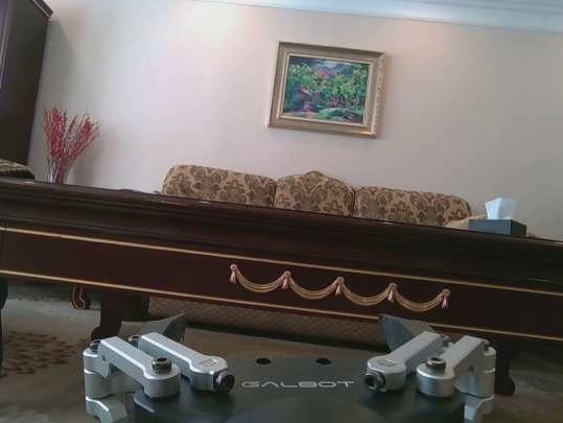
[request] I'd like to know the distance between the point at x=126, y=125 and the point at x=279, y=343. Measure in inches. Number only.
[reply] 80.4
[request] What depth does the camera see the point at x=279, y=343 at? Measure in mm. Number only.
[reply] 1931
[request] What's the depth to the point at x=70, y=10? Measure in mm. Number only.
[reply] 3139
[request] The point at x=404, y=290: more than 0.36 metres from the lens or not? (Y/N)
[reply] Y
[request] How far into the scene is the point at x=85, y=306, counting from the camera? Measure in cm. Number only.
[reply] 213.2
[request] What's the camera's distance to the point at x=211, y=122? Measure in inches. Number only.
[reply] 120.0
